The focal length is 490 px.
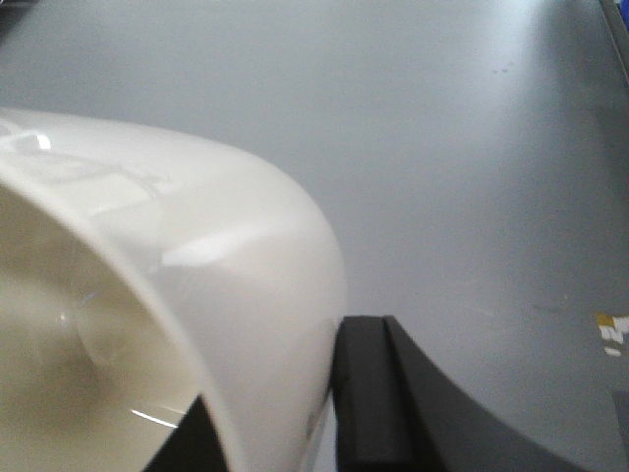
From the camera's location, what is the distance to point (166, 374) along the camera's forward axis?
0.16 meters

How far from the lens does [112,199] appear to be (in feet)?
0.26

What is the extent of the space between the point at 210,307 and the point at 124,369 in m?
0.11

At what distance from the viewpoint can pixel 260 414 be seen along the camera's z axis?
0.259 feet

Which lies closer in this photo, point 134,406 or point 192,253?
point 192,253

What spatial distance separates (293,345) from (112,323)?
102mm

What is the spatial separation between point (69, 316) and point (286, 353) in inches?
4.52

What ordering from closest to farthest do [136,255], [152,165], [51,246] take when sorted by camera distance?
[136,255] < [152,165] < [51,246]

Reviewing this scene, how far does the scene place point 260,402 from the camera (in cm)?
8.0

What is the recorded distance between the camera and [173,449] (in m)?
0.08

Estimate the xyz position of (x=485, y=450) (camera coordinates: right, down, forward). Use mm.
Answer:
(24, 33, 70)

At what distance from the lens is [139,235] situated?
0.244 feet

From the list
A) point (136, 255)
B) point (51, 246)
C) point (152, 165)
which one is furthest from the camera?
point (51, 246)

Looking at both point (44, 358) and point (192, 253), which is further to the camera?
point (44, 358)

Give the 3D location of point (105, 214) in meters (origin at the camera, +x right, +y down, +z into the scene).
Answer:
(-0.031, -0.001, 0.074)

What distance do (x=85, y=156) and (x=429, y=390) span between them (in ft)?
0.24

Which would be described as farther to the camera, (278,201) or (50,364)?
(50,364)

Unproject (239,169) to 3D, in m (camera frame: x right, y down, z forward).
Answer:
(-0.018, -0.012, 0.114)

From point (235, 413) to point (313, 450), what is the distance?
0.126 ft

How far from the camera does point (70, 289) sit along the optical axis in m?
0.17

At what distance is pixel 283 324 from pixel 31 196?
0.150ft

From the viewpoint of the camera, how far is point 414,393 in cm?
8.6

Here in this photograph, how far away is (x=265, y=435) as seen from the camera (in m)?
0.08
